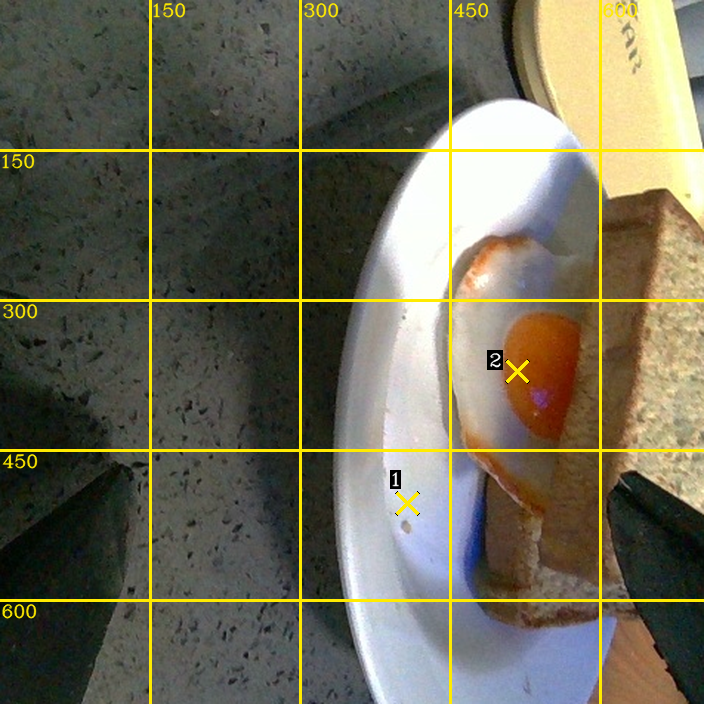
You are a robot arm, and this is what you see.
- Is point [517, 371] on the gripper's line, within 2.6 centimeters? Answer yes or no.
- no
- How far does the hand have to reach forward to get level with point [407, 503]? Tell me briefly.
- Point [407, 503] is 5.2 centimeters ahead.
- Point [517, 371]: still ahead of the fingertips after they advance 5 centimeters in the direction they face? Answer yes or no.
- yes
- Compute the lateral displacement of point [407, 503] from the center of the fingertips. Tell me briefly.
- Just about 1.8 centimeters to the right.
